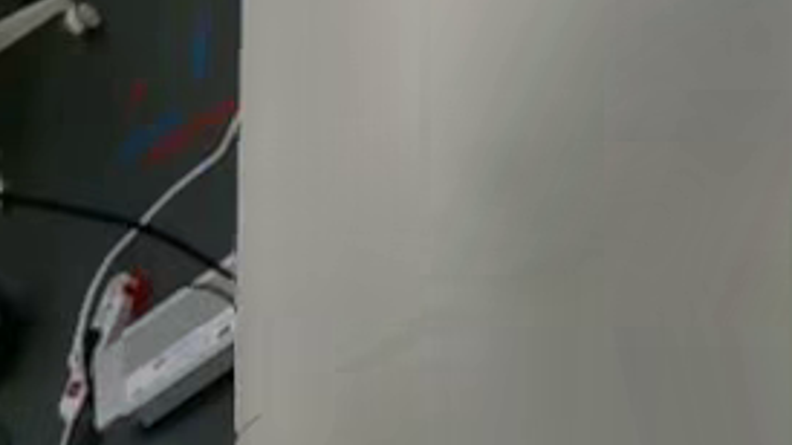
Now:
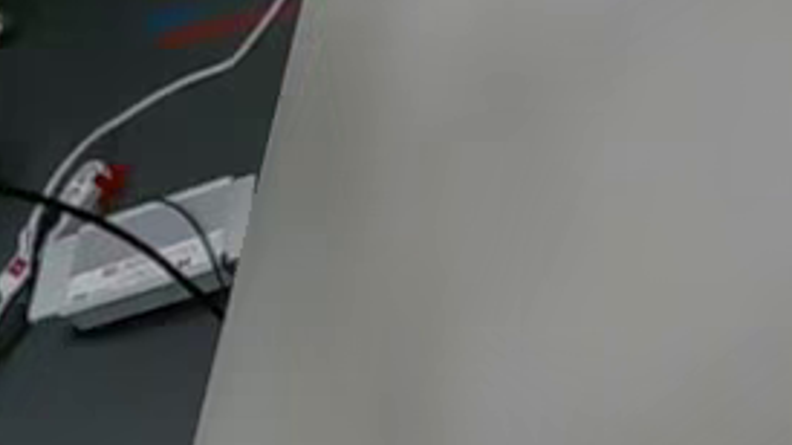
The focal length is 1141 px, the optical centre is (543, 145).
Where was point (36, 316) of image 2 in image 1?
[103, 423]
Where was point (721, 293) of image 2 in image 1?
out of view
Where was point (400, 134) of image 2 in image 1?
out of view
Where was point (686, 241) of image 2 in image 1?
out of view
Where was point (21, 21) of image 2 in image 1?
[20, 177]
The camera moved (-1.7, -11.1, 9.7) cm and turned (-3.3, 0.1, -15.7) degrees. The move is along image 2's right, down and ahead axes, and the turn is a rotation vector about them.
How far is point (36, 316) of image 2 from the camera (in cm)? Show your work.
Match in image 1: (103, 423)
Lens distortion: small
Corrected for the turn = (103, 423) rotated by (3.3, -0.1, 15.7) degrees = (55, 227)
Disparity in y = 227 − 316 = -89 px
Pixels from centre = 227 − 145 = 82 px
Depth = (focal length × move down − pixels from centre × move ahead) ÷ disparity = (1141 × (-11.1) − 82 × 9.7) ÷ (-89) = (-12665.1 − 795.4) ÷ (-89) = -13460.5 ÷ (-89) = 151.2 cm
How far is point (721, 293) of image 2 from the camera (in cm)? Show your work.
Match in image 1: out of view, so can't triangulate
Estimated depth ≈ 31.0 cm
